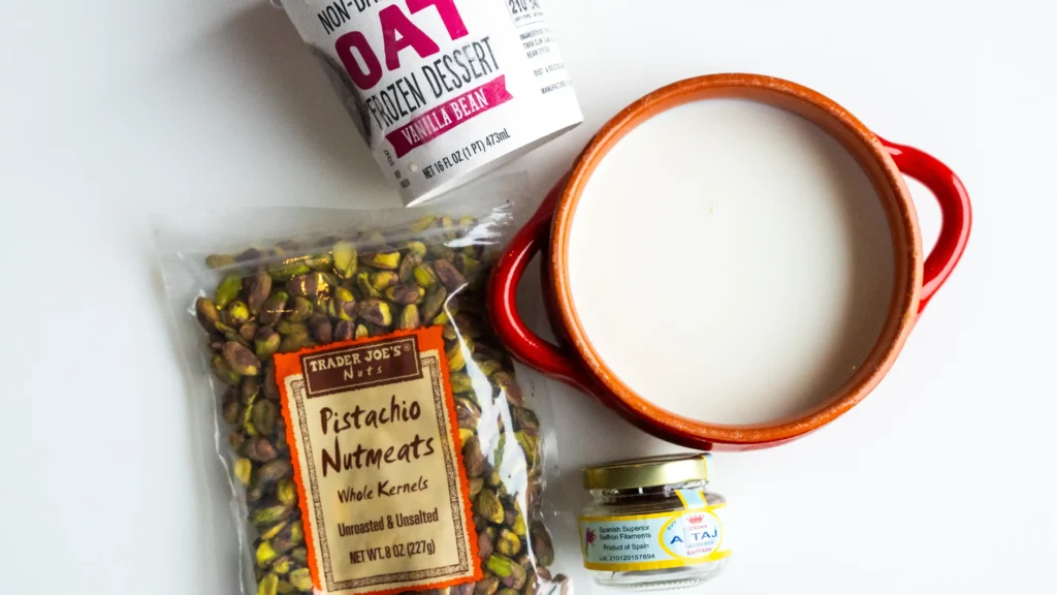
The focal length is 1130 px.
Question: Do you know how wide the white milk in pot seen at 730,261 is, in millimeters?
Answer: approx. 135mm

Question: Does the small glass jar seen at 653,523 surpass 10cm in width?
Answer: no

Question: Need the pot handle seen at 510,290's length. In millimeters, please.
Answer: approx. 74mm

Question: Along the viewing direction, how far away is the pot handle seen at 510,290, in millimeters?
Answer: approx. 460mm

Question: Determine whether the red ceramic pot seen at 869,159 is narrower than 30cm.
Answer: yes

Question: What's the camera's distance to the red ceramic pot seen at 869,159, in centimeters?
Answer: approx. 45.6cm

